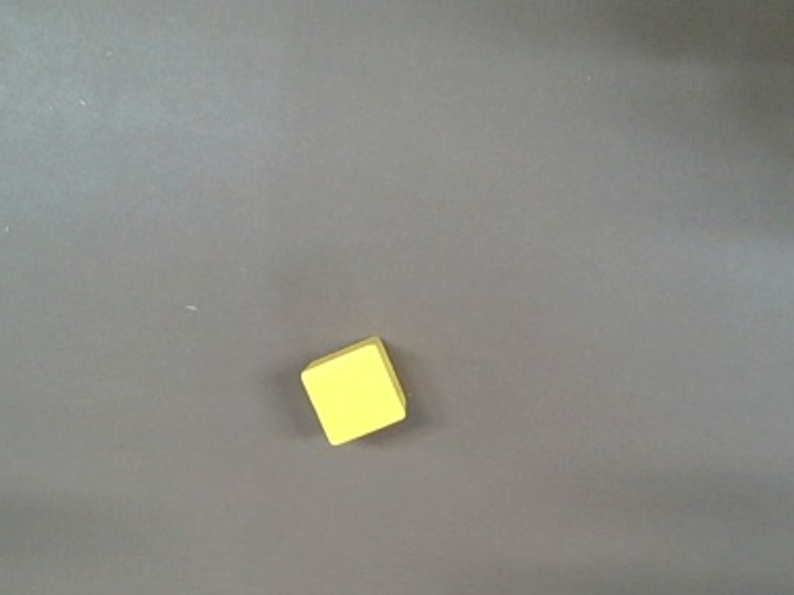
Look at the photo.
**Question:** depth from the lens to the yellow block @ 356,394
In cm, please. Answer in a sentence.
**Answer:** In this image, the depth of the yellow block @ 356,394 is roughly 48.3 centimeters.

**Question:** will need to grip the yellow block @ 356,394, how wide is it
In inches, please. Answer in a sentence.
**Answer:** A grasp on the yellow block @ 356,394 requires a jaw opening of about 2.1 inches.

